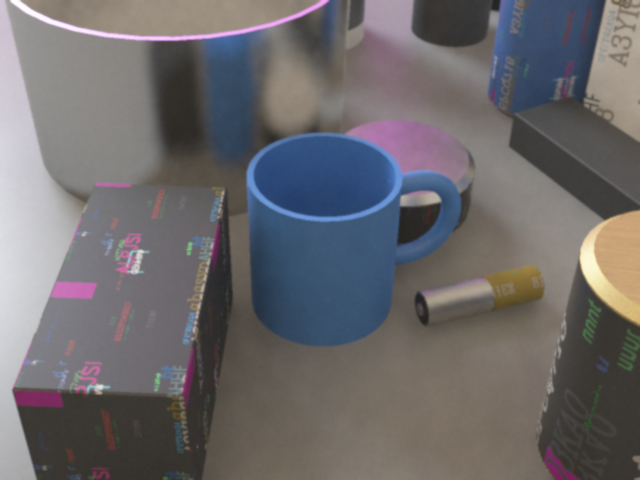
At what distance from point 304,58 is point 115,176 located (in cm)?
12.4

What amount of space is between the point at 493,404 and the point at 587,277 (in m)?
0.112

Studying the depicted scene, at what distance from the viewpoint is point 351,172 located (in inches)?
18.70

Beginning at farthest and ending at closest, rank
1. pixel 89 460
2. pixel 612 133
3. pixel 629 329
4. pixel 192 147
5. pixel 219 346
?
pixel 612 133 > pixel 192 147 > pixel 219 346 > pixel 89 460 > pixel 629 329

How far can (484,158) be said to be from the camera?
23.31 inches

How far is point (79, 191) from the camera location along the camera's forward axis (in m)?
0.545

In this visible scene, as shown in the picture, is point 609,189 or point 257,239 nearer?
point 257,239

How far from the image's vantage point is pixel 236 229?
530 millimetres

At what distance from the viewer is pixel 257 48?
47.9 centimetres

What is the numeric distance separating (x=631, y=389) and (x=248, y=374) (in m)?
0.181

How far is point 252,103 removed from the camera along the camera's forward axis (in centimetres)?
49.8

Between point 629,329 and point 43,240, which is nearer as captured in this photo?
point 629,329

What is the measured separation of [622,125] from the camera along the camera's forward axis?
603 mm

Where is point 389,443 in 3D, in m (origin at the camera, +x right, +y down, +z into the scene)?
(0.031, 0.090, 0.412)

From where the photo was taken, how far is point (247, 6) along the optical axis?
0.652m

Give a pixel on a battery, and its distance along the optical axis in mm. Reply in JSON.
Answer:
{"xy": [478, 295], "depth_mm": 466}

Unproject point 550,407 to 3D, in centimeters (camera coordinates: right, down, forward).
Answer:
(9.5, 6.9, 38.6)

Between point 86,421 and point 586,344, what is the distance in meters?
0.188
